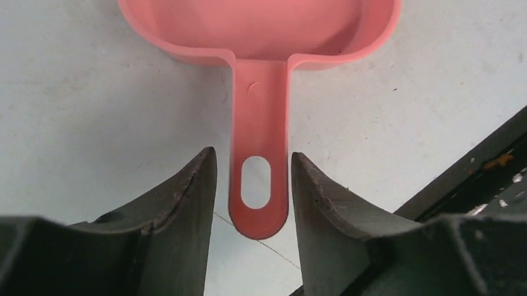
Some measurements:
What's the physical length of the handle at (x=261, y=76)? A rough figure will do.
~8 cm

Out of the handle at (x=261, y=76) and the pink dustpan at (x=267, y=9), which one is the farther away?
The pink dustpan

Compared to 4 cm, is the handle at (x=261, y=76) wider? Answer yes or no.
No

